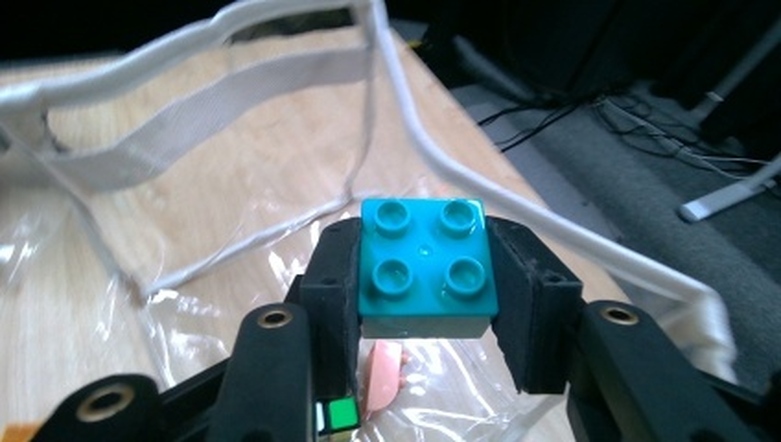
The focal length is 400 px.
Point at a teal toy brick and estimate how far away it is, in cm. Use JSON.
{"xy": [424, 258], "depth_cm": 9.7}
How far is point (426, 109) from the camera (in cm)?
48.3
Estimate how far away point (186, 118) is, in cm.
19.9
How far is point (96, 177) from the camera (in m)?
0.166
